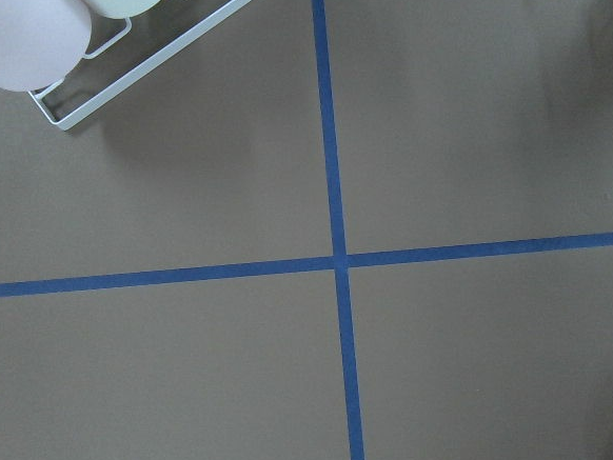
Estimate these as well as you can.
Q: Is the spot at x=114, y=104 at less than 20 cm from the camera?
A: no
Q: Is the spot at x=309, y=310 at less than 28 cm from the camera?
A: no
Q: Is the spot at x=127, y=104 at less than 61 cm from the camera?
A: yes
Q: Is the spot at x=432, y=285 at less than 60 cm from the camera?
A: yes
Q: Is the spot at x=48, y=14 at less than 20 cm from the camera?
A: no
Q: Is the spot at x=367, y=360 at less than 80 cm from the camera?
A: yes
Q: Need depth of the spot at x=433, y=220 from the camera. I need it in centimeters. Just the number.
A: 37
